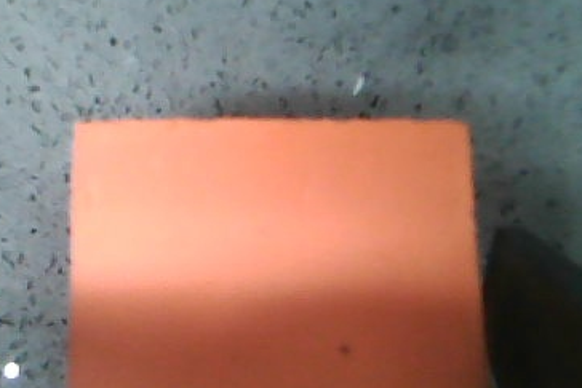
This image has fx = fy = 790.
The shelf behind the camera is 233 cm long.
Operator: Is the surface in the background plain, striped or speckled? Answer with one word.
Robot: Speckled
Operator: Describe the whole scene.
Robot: A large, flat-looking orange rectangle fills the lower middle of the view, with a band of shade across its lower part and a small dark spot on it. It lies against a grey surface dotted with dark flecks. A dark shape shows at the right edge, and there is a small bright white spot in the bottom left corner.
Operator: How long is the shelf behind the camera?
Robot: 233 cm
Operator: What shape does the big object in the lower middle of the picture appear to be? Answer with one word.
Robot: Rectangle
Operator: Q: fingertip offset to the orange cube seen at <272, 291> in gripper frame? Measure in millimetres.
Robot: 4 millimetres right / 3 millimetres up / 3 millimetres back.
